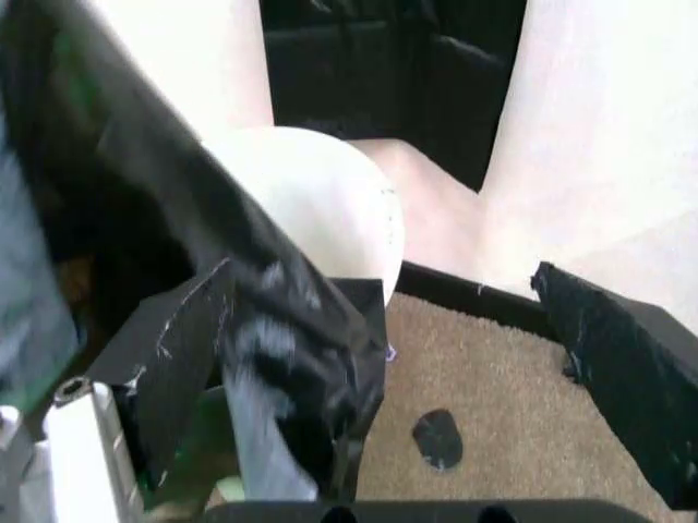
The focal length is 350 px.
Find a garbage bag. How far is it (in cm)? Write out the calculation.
Position in the image: (416, 71)
Endpoints: (272, 94), (505, 94)
Apparent size = 505 - 272 = 233 px
Actual size ~ 27.9 cm
Depth = focal length * actual size / apparent size = 350 * 27.9 / 233 = 41.9 cm
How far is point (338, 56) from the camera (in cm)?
43.8
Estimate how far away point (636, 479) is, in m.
0.45
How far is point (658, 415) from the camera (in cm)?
7.5
